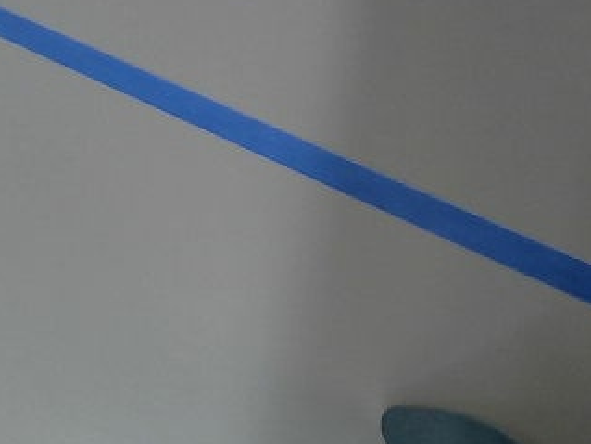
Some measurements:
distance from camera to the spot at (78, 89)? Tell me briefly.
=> Maybe 28.5 cm.
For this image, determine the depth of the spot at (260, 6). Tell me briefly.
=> Around 24.3 cm.
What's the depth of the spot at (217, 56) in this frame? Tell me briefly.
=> I'd estimate 25.5 cm.
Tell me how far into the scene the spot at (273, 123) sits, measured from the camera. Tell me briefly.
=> About 25.3 cm from the camera.
